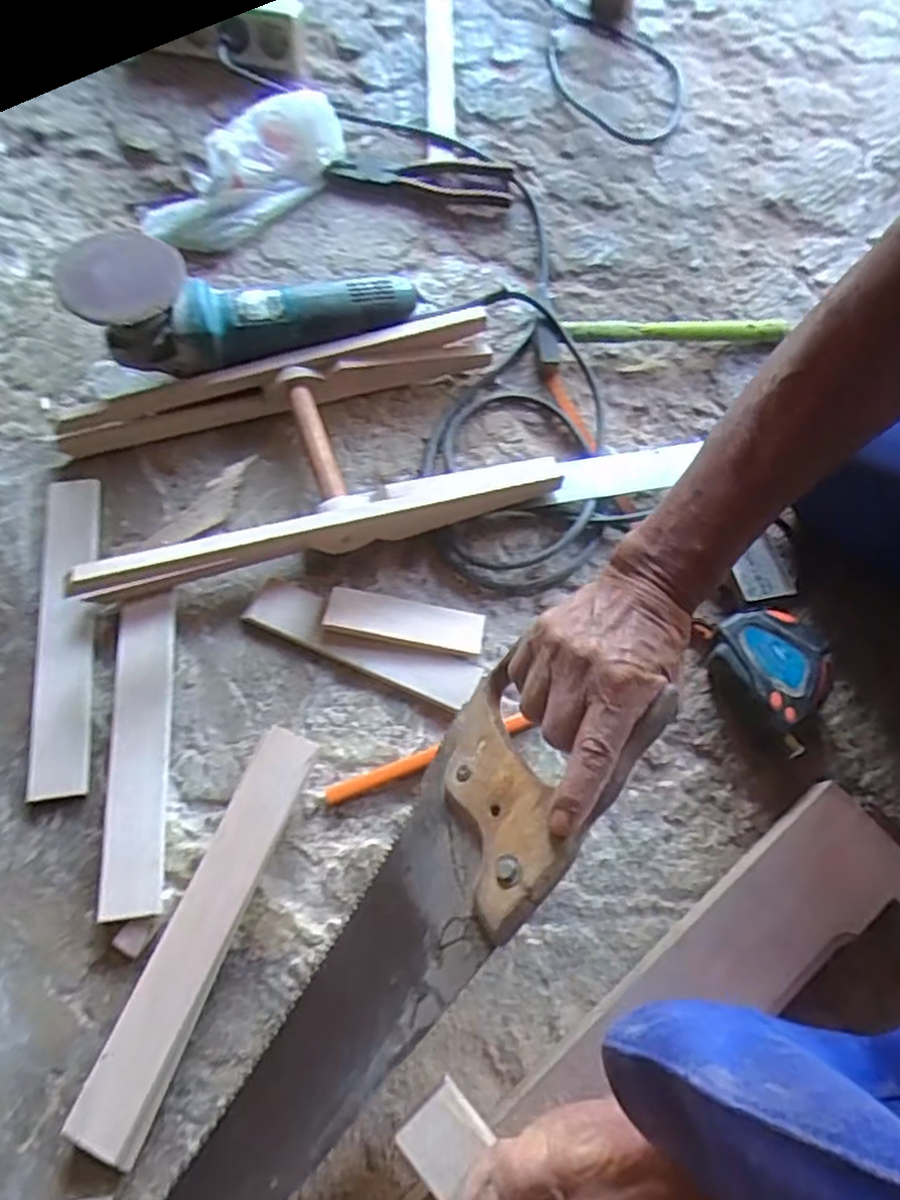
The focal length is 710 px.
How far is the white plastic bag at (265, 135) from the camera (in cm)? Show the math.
Edges: (204, 150), (342, 129)
Real span: about 14.1 cm
Apparent span = sqrt((342 - 204)^2 + (150 - 129)^2) = 140 px
Depth = focal length * real span / apparent span = 710 * 14.1 / 140 = 71.5 cm
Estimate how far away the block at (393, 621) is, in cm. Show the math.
Edges: (325, 607), (483, 637)
Real span: about 12.1 cm
Apparent span = sqrt((483 - 325)^2 + (637 - 607)^2) = 161 px
Depth = focal length * real span / apparent span = 710 * 12.1 / 161 = 53.4 cm
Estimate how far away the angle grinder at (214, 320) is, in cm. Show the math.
Edges: (59, 258), (408, 318)
Real span: about 29.3 cm
Apparent span = sqrt((408 - 59)^2 + (318 - 258)^2) = 354 px
Depth = focal length * real span / apparent span = 710 * 29.3 / 354 = 58.8 cm
